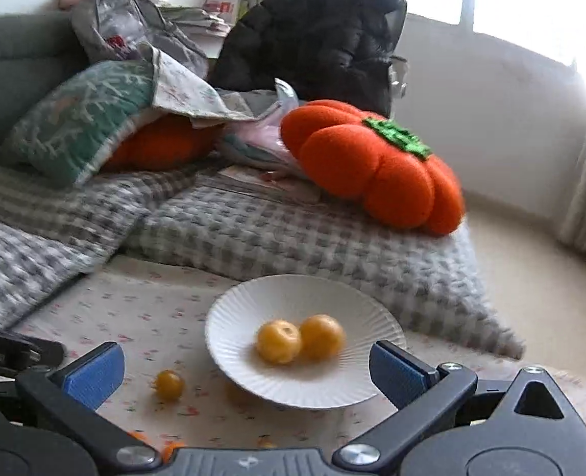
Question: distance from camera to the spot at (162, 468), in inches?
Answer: 2.0 in, roughly.

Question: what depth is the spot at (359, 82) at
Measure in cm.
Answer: 106.3 cm or so.

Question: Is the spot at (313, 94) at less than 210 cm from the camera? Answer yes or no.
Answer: yes

